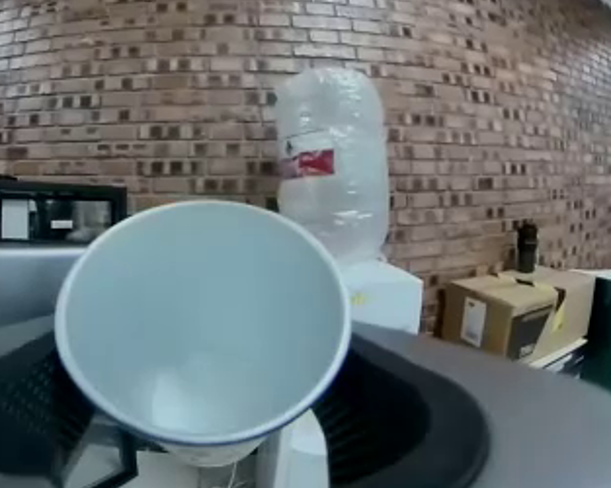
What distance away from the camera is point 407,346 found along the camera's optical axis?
70 millimetres

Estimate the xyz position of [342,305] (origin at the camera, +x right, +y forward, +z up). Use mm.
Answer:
(9, 78, -15)

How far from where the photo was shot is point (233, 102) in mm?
870

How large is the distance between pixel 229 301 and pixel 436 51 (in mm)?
1383

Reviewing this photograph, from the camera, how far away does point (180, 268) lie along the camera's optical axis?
85mm

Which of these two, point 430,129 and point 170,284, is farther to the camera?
point 430,129

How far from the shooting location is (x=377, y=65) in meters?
1.004

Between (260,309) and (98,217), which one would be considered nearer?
(260,309)

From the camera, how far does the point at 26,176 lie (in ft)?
2.286

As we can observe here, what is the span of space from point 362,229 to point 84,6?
1205mm

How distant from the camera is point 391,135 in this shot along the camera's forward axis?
3.460 feet

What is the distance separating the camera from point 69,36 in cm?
64.8

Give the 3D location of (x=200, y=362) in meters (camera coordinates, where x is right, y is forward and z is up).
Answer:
(-0.031, 0.088, -0.038)

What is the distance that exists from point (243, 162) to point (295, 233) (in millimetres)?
885

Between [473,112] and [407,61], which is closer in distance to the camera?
[407,61]

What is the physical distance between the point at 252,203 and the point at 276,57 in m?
0.517

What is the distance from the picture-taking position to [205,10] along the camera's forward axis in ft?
2.580

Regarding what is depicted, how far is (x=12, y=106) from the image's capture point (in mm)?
629

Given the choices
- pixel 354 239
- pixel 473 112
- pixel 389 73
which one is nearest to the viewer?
pixel 354 239

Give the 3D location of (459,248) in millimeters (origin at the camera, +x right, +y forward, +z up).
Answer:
(616, 1213, -35)

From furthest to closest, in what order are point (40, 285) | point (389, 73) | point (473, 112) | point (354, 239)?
point (473, 112)
point (389, 73)
point (354, 239)
point (40, 285)

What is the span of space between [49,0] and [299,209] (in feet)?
4.051

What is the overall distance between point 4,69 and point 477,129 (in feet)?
6.310
